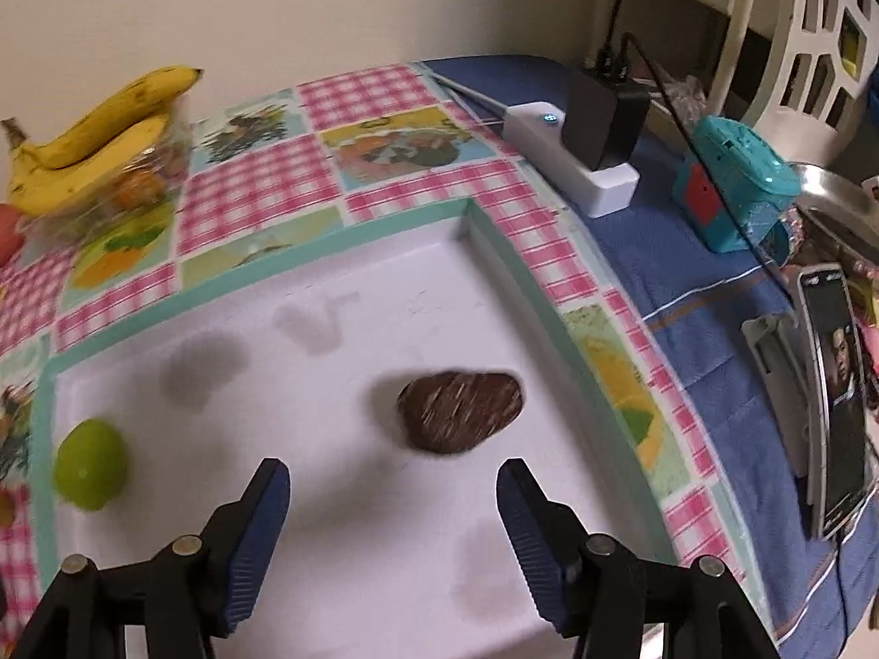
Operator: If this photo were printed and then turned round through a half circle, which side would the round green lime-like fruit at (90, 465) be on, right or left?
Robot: right
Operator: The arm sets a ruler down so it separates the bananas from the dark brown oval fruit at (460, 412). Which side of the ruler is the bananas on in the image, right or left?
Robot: left
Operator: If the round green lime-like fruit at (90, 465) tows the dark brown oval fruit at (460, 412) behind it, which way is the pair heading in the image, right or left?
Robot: left
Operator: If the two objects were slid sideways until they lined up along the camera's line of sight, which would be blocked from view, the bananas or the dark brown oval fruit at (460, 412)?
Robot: the bananas
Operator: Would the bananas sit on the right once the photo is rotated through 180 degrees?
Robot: yes
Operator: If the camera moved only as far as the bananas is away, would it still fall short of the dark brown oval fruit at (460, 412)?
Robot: no
